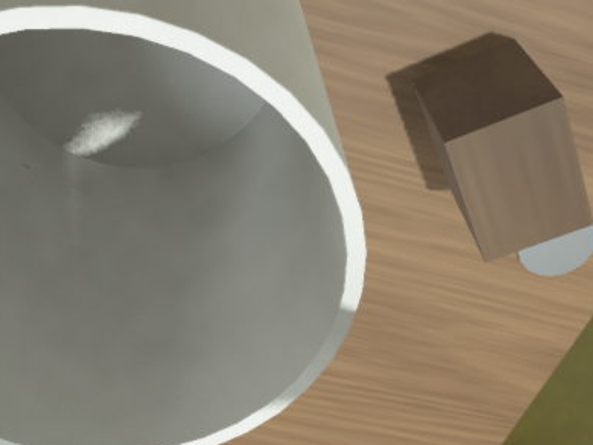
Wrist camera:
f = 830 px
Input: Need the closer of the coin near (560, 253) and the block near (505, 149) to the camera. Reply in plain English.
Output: For the coin near (560, 253) versus the block near (505, 149), closer to the camera is the block.
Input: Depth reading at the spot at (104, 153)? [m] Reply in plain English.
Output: The range from the camera to the spot at (104, 153) is 0.245 m.
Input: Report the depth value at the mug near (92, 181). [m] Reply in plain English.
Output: The range from the camera to the mug near (92, 181) is 0.236 m.
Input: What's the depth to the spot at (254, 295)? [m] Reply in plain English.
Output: Relative to the camera, the spot at (254, 295) sits at a depth of 0.180 m.
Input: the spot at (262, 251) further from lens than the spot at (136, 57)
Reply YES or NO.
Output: NO
